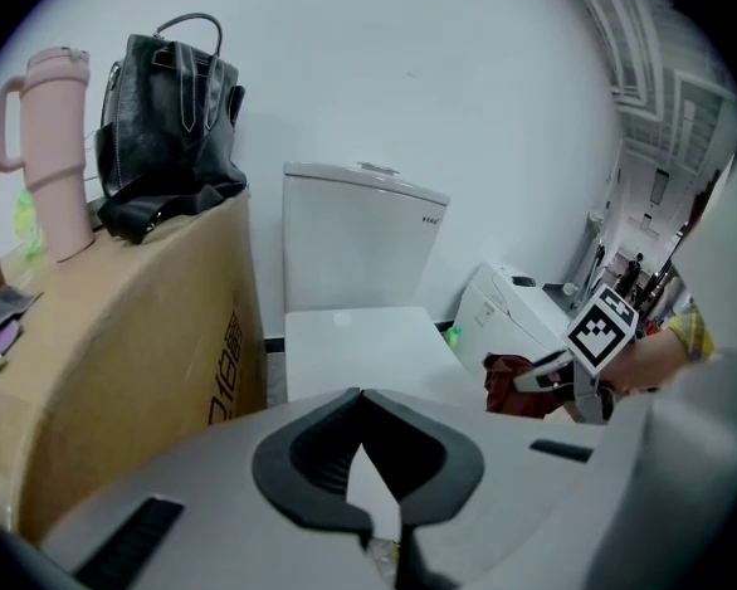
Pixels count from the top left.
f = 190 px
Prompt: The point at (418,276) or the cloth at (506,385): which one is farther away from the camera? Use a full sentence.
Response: Of the point at (418,276) and the cloth at (506,385), the more distant from the viewpoint is the point at (418,276).

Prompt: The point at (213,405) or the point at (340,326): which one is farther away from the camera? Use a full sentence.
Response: Of the point at (213,405) and the point at (340,326), the more distant from the viewpoint is the point at (340,326).

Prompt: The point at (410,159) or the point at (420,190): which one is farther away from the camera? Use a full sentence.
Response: Of the point at (410,159) and the point at (420,190), the more distant from the viewpoint is the point at (410,159).

